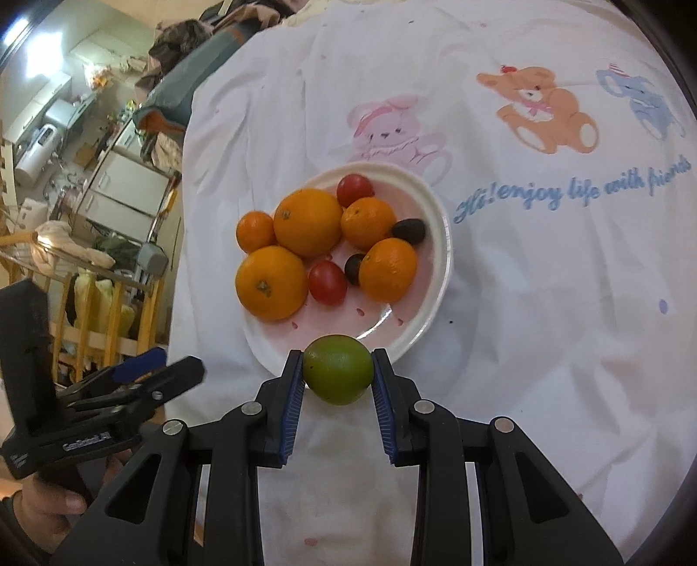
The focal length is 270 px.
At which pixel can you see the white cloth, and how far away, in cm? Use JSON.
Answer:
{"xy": [544, 348], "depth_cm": 12.6}

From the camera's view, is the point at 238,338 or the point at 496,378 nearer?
the point at 496,378

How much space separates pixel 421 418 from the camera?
7.2cm

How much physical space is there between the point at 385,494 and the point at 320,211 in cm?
22.2

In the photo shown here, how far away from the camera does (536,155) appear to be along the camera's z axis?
0.15m

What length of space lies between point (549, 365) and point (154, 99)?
64.2 centimetres

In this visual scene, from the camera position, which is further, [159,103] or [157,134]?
[157,134]

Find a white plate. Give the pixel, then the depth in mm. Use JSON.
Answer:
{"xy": [437, 271], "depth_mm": 164}

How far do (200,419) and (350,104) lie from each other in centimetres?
41.3

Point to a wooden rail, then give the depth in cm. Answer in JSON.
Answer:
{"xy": [113, 324], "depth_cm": 114.6}

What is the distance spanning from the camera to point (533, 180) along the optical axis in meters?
0.15

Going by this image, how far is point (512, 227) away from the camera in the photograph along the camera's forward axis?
144 millimetres

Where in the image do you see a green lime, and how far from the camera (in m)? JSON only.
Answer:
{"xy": [336, 368], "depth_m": 0.107}

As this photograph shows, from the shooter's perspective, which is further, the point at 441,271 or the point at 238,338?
the point at 238,338

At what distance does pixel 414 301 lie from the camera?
0.576 ft

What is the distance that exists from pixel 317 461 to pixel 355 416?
0.05 metres

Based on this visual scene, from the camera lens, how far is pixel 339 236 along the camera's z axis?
22.8 cm

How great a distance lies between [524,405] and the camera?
0.12 metres

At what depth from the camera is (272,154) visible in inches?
12.39

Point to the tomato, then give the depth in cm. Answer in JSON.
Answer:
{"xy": [327, 282], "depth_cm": 20.5}

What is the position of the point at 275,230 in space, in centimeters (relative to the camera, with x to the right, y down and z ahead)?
(-5.4, -5.1, 22.4)

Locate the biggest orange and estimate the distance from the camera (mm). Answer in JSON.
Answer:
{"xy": [271, 282], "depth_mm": 204}

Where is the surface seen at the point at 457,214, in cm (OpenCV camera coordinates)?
(8.9, -5.7, 18.3)
